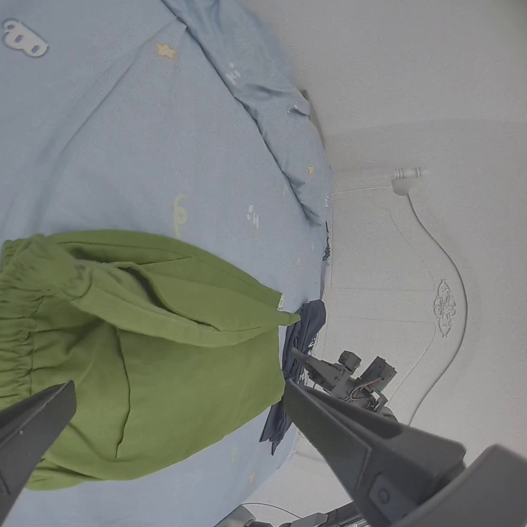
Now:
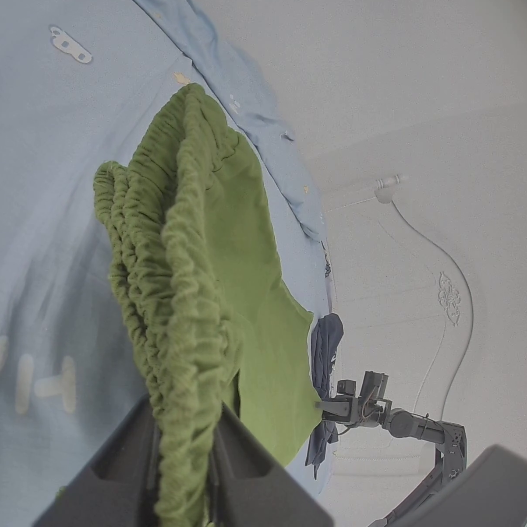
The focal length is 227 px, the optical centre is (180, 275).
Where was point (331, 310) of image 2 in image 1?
[321, 295]
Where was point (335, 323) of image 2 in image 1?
[319, 311]
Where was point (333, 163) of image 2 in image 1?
[355, 142]
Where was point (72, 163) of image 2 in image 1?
[11, 176]
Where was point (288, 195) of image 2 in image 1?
[289, 173]
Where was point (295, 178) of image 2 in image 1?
[299, 156]
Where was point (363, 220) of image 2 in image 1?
[374, 208]
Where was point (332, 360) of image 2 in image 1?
[309, 346]
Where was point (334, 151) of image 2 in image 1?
[359, 130]
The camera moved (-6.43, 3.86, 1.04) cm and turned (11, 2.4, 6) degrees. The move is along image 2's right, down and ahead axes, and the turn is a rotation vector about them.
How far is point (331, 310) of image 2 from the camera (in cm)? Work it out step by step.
Same point in image 1: (321, 295)
Lens distortion: too large to triangulate
Depth by eye: about 89.2 cm
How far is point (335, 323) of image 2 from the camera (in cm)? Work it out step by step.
Same point in image 1: (319, 311)
Lens distortion: too large to triangulate
Depth by eye: about 63.3 cm
